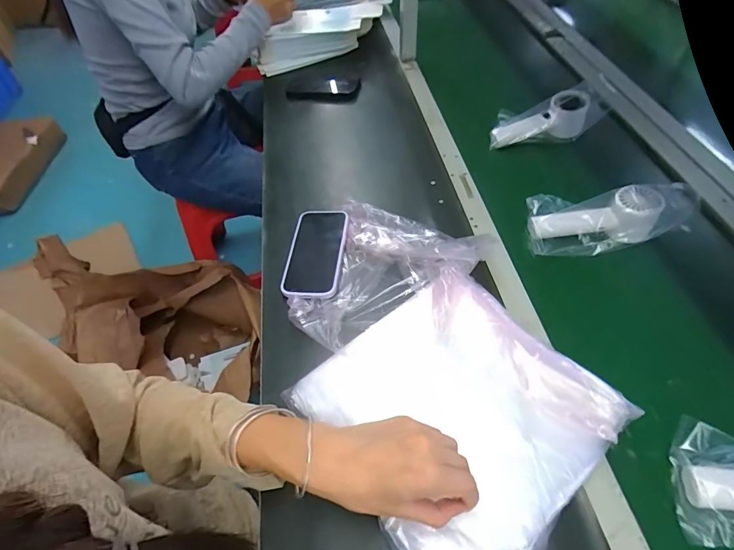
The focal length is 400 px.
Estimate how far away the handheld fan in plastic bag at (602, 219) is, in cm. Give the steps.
Edges: (527, 228), (698, 209)
Physical span across the view ≈ 22.8 cm
Span in pixels = √((698 - 527)² + (228 - 209)²) = 172 px
Depth = focal length · physical span / span in pixels = 400 · 22.8 / 172 = 53.0 cm
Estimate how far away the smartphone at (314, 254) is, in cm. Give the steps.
Edges: (322, 211), (306, 298)
Physical span across the view ≈ 12.5 cm
Span in pixels = √((322 - 306)² + (298 - 211)²) = 88 px
Depth = focal length · physical span / span in pixels = 400 · 12.5 / 88 = 56.8 cm
